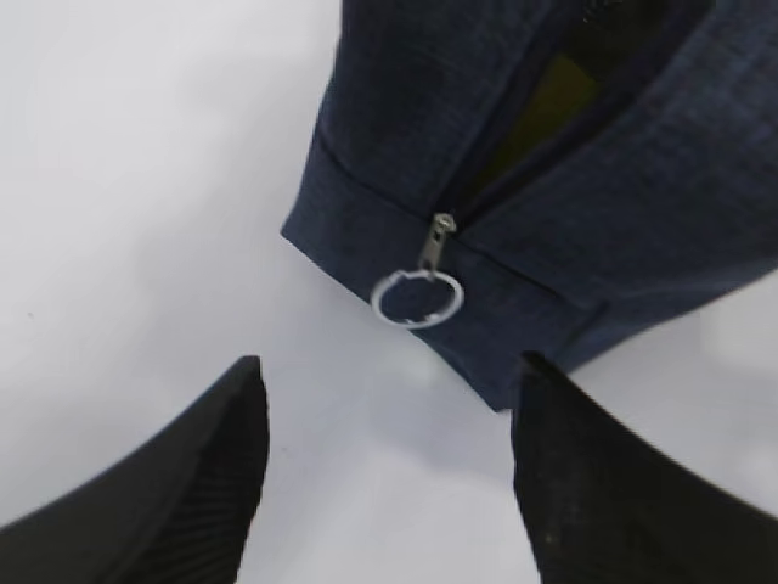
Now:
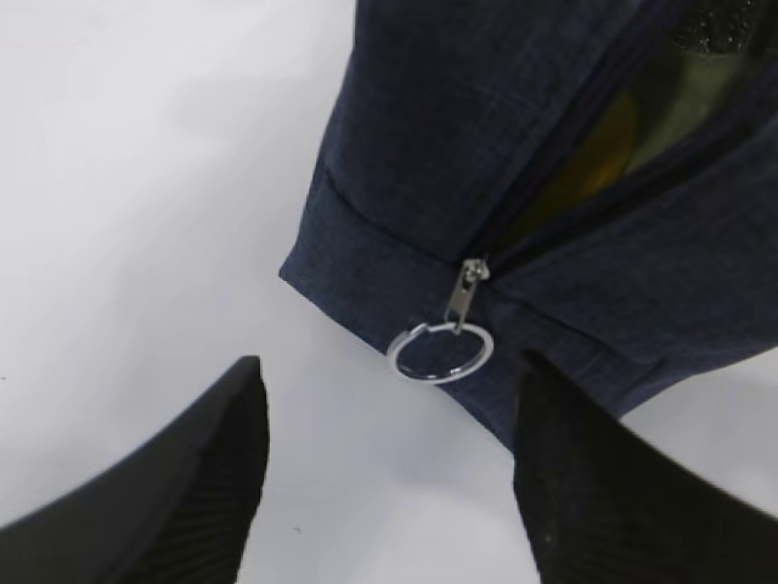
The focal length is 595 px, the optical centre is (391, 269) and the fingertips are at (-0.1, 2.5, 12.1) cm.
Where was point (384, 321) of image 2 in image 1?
[369, 271]
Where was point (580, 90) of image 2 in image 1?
[517, 67]
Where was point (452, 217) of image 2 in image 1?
[424, 175]
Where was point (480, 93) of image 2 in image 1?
[442, 65]
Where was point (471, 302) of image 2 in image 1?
[441, 252]
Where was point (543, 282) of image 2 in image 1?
[498, 234]
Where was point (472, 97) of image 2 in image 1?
[435, 69]
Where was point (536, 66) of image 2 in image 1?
[487, 45]
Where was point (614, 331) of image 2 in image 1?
[558, 278]
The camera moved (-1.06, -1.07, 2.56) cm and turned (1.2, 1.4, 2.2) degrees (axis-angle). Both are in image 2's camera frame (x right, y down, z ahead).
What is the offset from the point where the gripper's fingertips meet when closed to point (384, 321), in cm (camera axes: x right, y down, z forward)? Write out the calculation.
Match in image 1: (369, 271)
Lens distortion: small
Corrected for the turn = (369, 271) rotated by (-1.2, -1.4, -2.2) degrees = (355, 285)
Shift in y = 285 - 321 = -36 px
Pixels from centre = 285 - 269 = 16 px
Depth = (focal length · move down - pixels from centre · move ahead) / shift = (595 · (-1.07) - 16 · 2.56) / (-36) = (-636.65 - 40.96) / (-36) = -677.61 / (-36) = 18.8 cm
Right of the camera = (x - centre x) · depth / focal length = (384 - 391) · 18.8 / 595 = -0.2 cm
Down from the camera = (y - centre y) · depth / focal length = (321 - 269) · 18.8 / 595 = 1.6 cm
Offset = (right, down, depth) - fingertips = (-0.2, 1.6, 18.8) - (-0.1, 2.5, 12.1) = (-0.1, -0.9, 6.7) cm
Between the fingers? no
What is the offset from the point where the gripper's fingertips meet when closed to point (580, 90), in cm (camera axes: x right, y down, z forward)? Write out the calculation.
Match in image 1: (517, 67)
Lens distortion: small
Corrected for the turn = (517, 67) rotated by (-1.2, -1.4, -2.2) degrees = (494, 77)
Shift in x = 494 - 580 = -86 px
Pixels from centre = 494 - 391 = 103 px
Depth = (focal length · move right - pixels from centre · move ahead) / shift = (595 · (-1.06) - 103 · 2.56) / (-86) = (-630.7 - 263.68) / (-86) = -894.38 / (-86) = 10.4 cm
Right of the camera = (x - centre x) · depth / focal length = (580 - 391) · 10.4 / 595 = 3.3 cm
Down from the camera = (y - centre y) · depth / focal length = (90 - 269) · 10.4 / 595 = -3.1 cm
Offset = (right, down, depth) - fingertips = (3.3, -3.1, 10.4) - (-0.1, 2.5, 12.1) = (3.4, -5.6, -1.7) cm
Between the fingers? no
